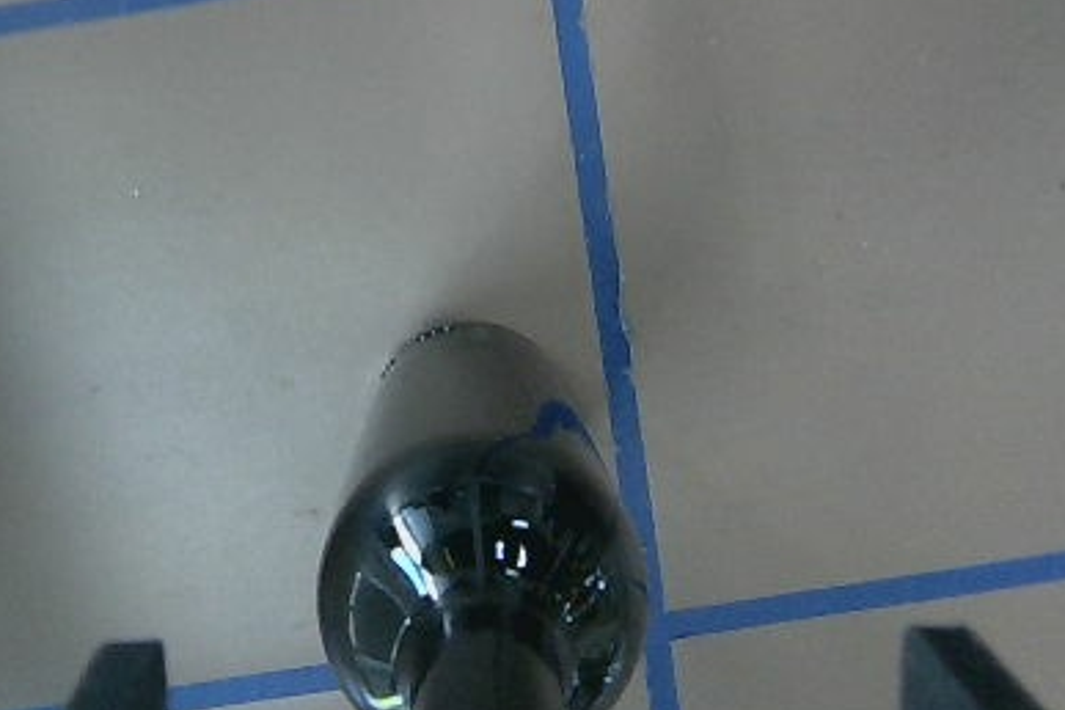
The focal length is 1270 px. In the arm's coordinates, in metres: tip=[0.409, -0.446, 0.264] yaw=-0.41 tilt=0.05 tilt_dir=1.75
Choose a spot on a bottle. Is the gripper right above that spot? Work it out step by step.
Bottle: pixel (482, 543)
Going straight down, the gripper lands at: (506, 449)
Offset right in the picture ≈ -0.005 m
Offset up in the picture ≈ -0.015 m
Picture right, in the arm's axes = (cos(yaw), sin(yaw)) = (cos(-0.41), sin(-0.41)) = (0.917, -0.399)
Picture up, in the arm's axes = (-sin(yaw), cos(yaw)) = (0.399, 0.917)
Move = offset right × picture right + offset up × picture up = -0.005 × (0.917, -0.399) + (-0.015) × (0.399, 0.917) = (-0.011, -0.012) m
New position = tip + move = (0.409, -0.446) + (-0.011, -0.012) = (0.398, -0.458) m
Length of the move = √((-0.011)² + (-0.012)²) = 0.016 m
Lined up (within 0.02 m)? 0.016 < 0.02, so yes
